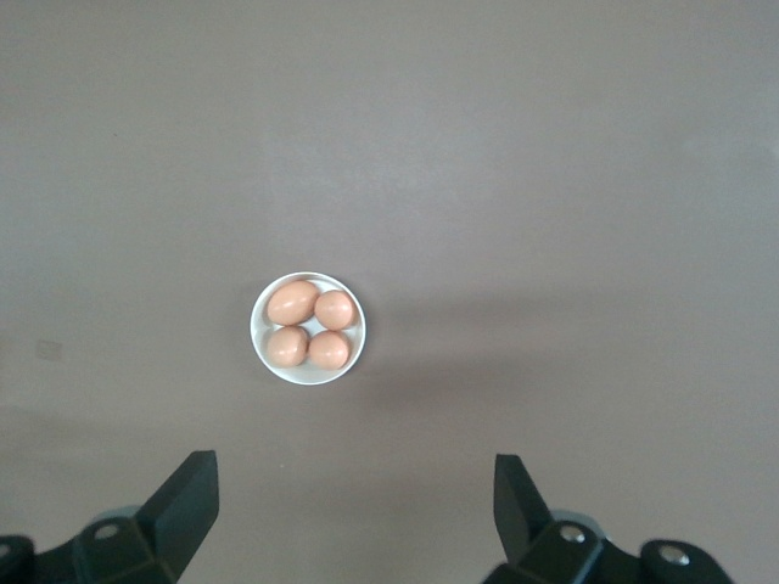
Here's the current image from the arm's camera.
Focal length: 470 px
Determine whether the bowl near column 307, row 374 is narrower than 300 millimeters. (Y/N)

Y.

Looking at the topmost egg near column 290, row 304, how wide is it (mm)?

41 millimeters.

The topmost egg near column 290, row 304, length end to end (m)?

0.058 meters.

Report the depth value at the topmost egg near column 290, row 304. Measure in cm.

49.1 centimeters.

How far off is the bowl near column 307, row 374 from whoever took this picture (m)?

0.500 meters.

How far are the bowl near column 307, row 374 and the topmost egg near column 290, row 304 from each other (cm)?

7.6 centimeters.

